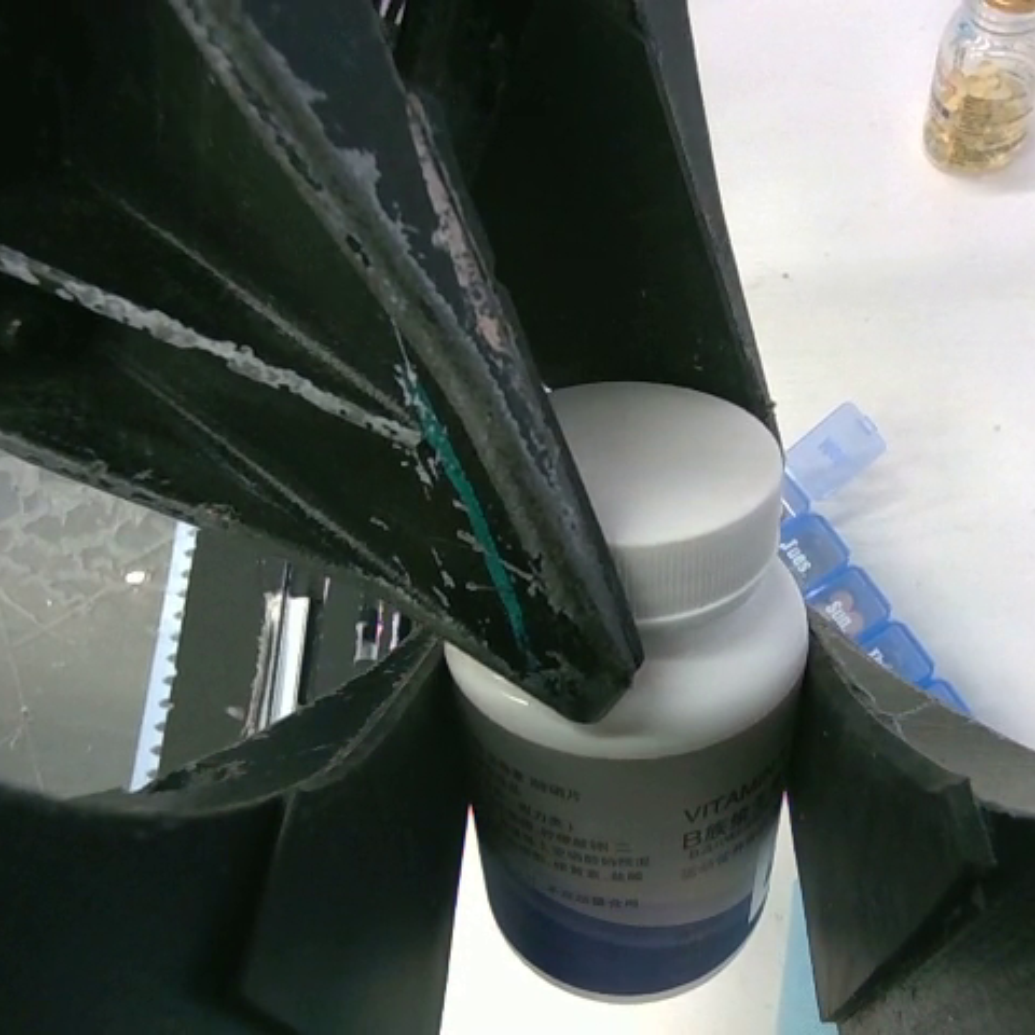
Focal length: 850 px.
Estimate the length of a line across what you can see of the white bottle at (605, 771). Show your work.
True span ≈ 8.7 cm
Endpoints: (569, 988), (671, 387)
Apparent span = √((671 − 569)² + (988 − 387)²) = 610 px
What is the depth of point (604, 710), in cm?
9.4
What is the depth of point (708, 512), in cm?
9.1
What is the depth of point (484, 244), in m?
0.073
